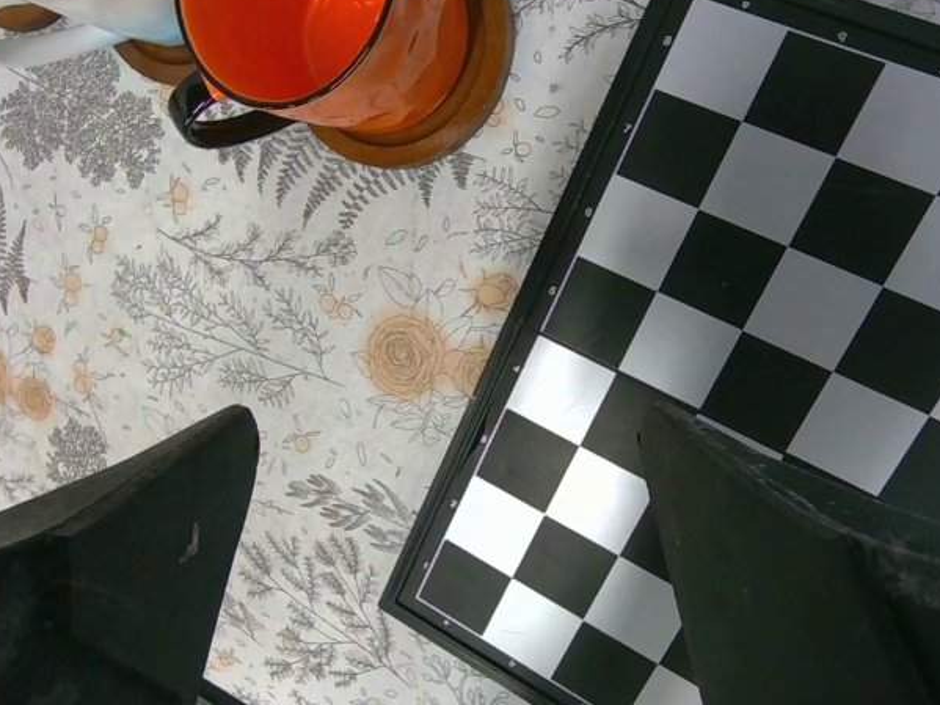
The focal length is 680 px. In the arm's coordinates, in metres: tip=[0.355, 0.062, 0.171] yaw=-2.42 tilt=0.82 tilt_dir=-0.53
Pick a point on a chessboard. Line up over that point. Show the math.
Chessboard: at (865, 266)
Going straight down, the gripper lands at: (565, 343)
Gap right in the picture ~ 0.110 m
Gap up in the picture ~ 0.033 m
Picture right, in the arm's axes = (cos(yaw), sin(yaw)) = (cos(-2.42), sin(-2.42)) = (-0.751, -0.661)
Picture up, in the arm's axes = (-sin(yaw), cos(yaw)) = (0.661, -0.751)
Move = gap right * picture right + gap up * picture up = 0.110 * (-0.751, -0.661) + 0.033 * (0.661, -0.751) = (-0.061, -0.097) m
New position = tip + move = (0.355, 0.062) + (-0.061, -0.097) = (0.294, -0.035) m
Distance to move = sqrt((-0.061)**2 + (-0.097)**2) = 0.115 m
Already lined up (within 0.02 m)? 0.115 >= 0.02, so no
